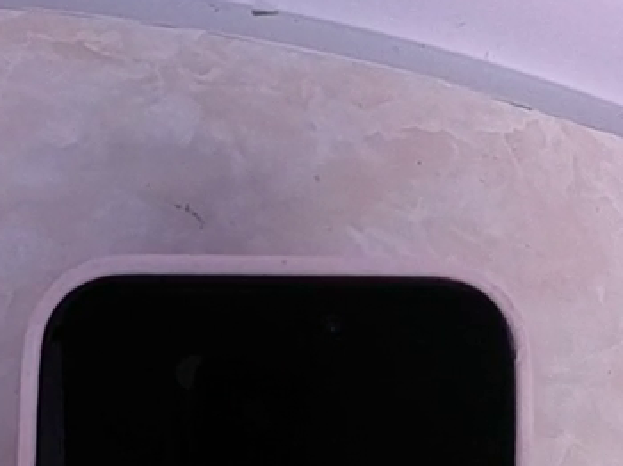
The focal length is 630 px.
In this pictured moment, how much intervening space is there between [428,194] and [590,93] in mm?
144

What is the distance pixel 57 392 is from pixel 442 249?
118 millimetres

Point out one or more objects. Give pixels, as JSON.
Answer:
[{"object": "pink case", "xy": [269, 269]}]

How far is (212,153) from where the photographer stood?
0.17 metres

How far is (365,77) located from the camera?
0.669 ft

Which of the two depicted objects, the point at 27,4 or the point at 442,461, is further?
the point at 27,4

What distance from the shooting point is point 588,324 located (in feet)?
0.58

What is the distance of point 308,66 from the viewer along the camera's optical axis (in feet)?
0.65

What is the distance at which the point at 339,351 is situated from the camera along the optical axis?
0.09m

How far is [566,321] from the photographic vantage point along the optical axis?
176 millimetres

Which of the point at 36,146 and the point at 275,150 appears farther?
the point at 275,150

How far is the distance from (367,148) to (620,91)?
0.17 meters

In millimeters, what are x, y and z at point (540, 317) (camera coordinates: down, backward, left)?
(24, -173, -67)

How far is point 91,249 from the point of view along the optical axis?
0.471 ft

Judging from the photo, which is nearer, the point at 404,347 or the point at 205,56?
the point at 404,347

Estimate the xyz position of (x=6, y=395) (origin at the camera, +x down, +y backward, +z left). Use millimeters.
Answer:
(34, -120, 65)

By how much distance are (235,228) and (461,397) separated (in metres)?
0.08

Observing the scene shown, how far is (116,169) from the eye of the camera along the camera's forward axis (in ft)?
0.52
